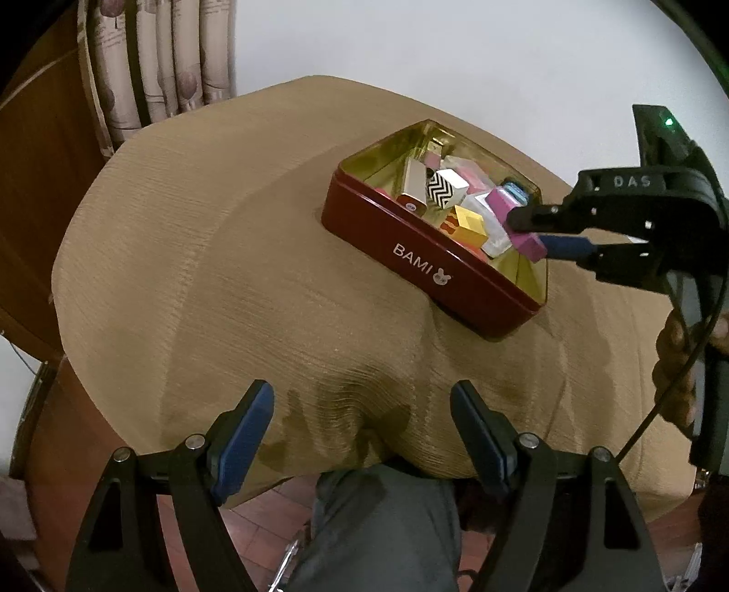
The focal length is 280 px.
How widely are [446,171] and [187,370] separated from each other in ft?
0.931

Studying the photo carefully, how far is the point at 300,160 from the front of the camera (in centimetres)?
28.7

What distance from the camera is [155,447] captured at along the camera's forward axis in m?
0.117

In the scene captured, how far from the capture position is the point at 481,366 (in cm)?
20.0

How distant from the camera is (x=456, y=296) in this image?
19.7 cm

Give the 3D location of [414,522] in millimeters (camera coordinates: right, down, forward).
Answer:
(41, 183, 171)

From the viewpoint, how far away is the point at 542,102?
1.265ft

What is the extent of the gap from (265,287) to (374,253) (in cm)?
8.5

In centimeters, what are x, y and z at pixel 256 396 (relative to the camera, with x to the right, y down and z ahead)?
(-3.9, 3.6, 9.1)

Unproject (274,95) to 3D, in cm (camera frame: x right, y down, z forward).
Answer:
(-16.4, -37.0, 40.3)

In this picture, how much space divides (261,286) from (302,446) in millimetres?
109

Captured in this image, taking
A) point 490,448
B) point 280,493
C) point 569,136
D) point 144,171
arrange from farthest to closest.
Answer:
point 280,493 → point 569,136 → point 144,171 → point 490,448

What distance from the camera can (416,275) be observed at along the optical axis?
0.677 feet

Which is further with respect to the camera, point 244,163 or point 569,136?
point 569,136

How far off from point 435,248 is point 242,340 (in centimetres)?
13.8

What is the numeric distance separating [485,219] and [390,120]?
0.301 m

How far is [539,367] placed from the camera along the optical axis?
21.8 centimetres

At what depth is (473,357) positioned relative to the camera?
0.663 ft

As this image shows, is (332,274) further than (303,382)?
Yes

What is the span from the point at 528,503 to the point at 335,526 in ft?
0.646

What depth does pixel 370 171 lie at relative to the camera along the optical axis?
26.5 centimetres

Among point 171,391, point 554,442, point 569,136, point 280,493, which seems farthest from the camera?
point 280,493

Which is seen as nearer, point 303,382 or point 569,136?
point 303,382
